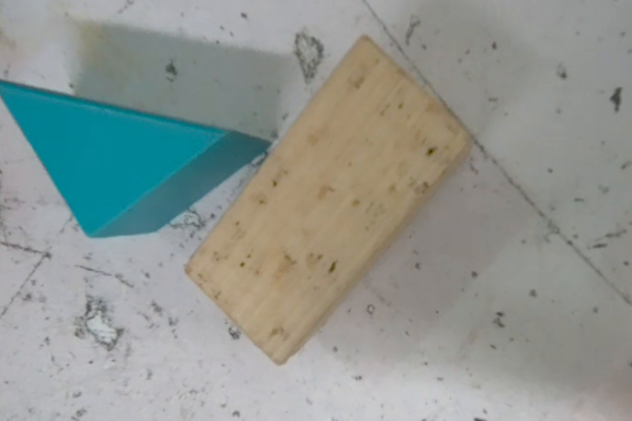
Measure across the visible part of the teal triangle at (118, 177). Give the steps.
Actual size ~ 2.7 cm
Edges: (105, 237), (133, 110)
Apparent size = sqrt((133 - 105)**2 + (237 - 110)**2) = 130 px
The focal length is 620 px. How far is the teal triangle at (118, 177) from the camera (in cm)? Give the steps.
Distance from the camera = focal length * actual size / apparent size = 620 * 2.7 / 130 = 12.9 cm
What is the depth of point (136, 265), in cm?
16.7
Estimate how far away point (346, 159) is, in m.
0.124
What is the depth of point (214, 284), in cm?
13.2
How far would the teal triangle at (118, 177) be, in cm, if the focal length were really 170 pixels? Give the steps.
Distance from the camera = focal length * actual size / apparent size = 170 * 2.7 / 130 = 3.5 cm
